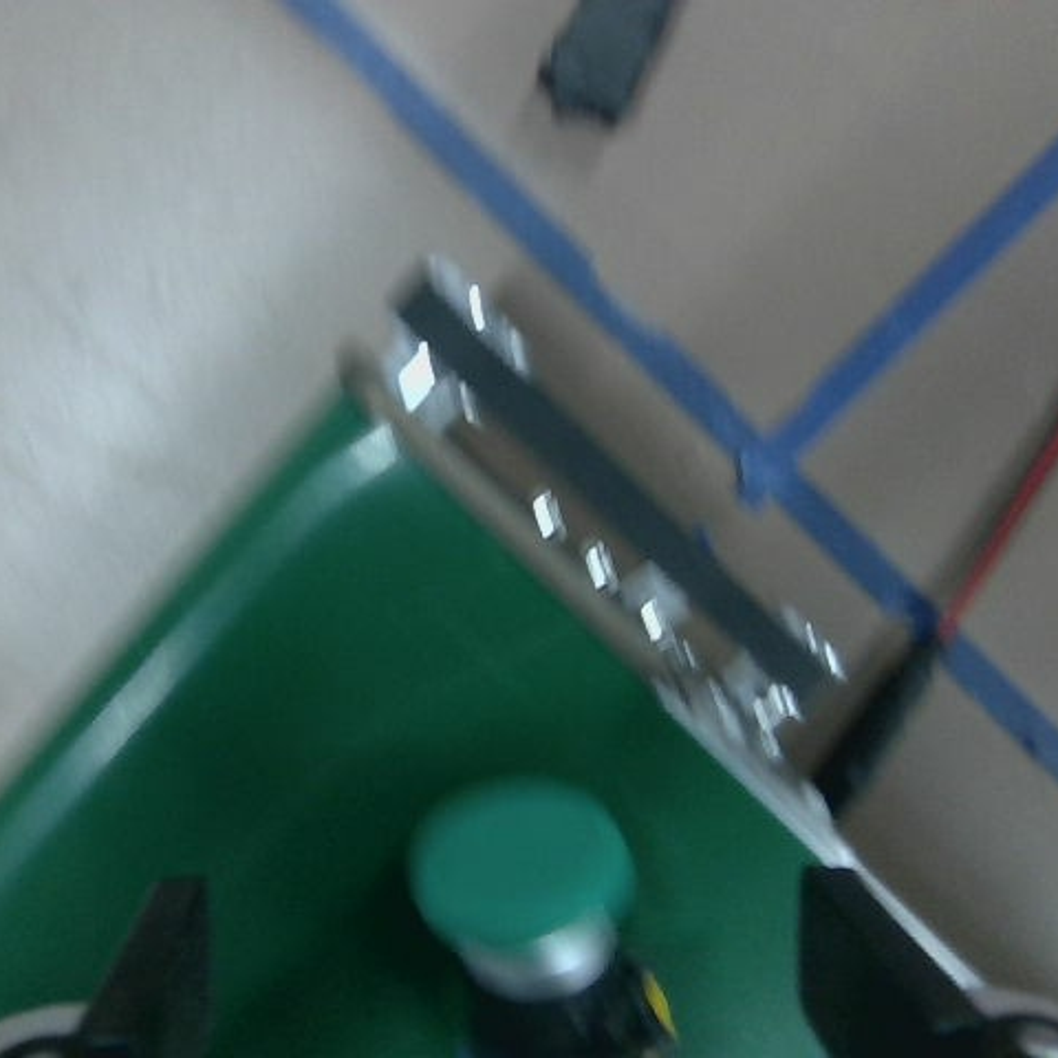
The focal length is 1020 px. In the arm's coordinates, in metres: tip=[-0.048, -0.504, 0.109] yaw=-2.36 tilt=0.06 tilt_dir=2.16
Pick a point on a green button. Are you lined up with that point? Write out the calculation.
Green button: pixel (521, 858)
Spot straight below the gripper: (480, 768)
Gap right in the picture ≈ 0.008 m
Gap up in the picture ≈ -0.016 m
Picture right, in the arm's axes = (cos(yaw), sin(yaw)) = (cos(-2.36), sin(-2.36)) = (-0.710, -0.704)
Picture up, in the arm's axes = (-sin(yaw), cos(yaw)) = (0.704, -0.710)
Move = gap right * picture right + gap up * picture up = 0.008 * (-0.710, -0.704) + (-0.016) * (0.704, -0.710) = (-0.017, 0.006) m
New position = tip + move = (-0.048, -0.504) + (-0.017, 0.006) = (-0.065, -0.498) m
Distance to move = sqrt((-0.017)^2 + 0.006^2) = 0.018 m
Lined up (within 0.02 m)? 0.018 < 0.02, so yes
